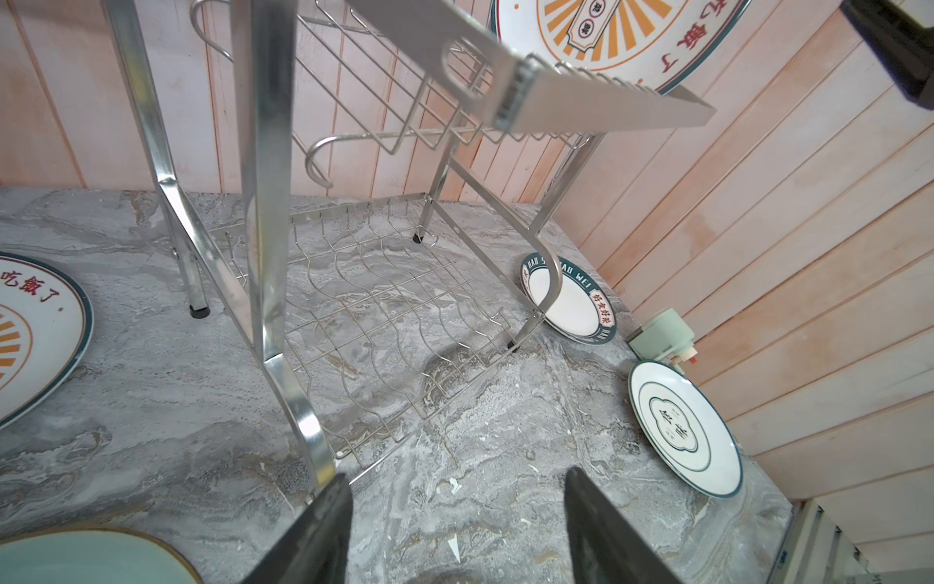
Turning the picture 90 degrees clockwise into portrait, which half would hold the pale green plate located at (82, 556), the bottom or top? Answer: top
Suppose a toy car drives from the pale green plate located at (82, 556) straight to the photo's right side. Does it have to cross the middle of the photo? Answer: yes
